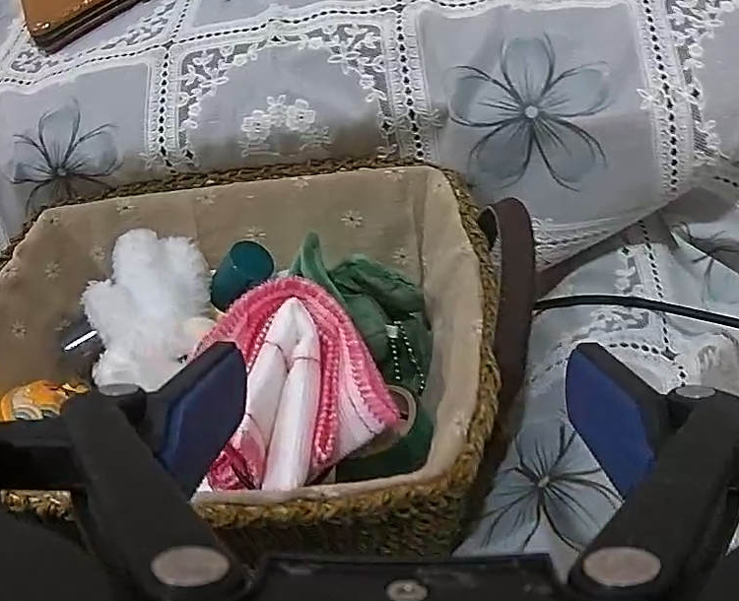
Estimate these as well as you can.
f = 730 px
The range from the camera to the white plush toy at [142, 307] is 30.8 centimetres.
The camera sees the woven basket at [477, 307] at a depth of 27.4 centimetres.
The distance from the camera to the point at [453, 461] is 22.4 centimetres.
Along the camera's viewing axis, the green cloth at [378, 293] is 33.2 centimetres out.
